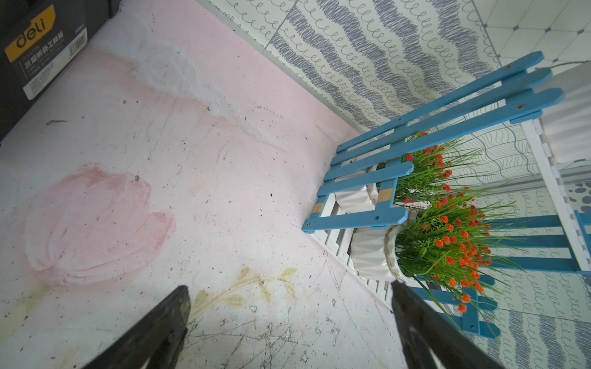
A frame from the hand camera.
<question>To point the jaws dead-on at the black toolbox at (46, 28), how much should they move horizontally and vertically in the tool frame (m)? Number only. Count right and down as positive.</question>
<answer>-0.191, -0.114</answer>
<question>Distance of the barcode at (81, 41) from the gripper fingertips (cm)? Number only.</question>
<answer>30.4</answer>
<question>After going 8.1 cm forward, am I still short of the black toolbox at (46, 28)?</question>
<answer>Yes.</answer>
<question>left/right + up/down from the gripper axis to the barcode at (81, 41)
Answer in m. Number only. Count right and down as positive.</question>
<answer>-0.215, -0.111</answer>
